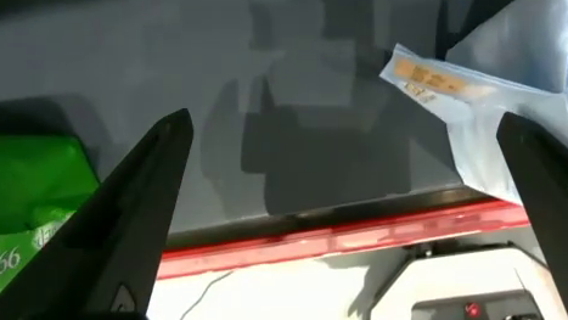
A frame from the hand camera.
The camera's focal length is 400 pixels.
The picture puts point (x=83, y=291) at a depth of 74mm.
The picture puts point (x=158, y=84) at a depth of 215mm.
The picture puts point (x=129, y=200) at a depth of 97mm.
